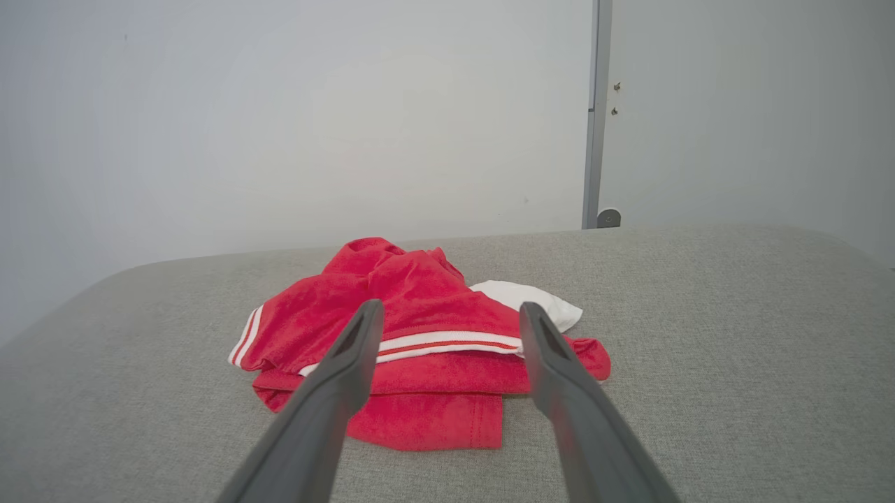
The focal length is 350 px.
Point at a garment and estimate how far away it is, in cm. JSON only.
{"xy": [449, 362], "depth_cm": 23.0}
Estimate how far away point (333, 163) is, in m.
0.677
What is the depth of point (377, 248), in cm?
32.9
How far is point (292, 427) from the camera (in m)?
0.070
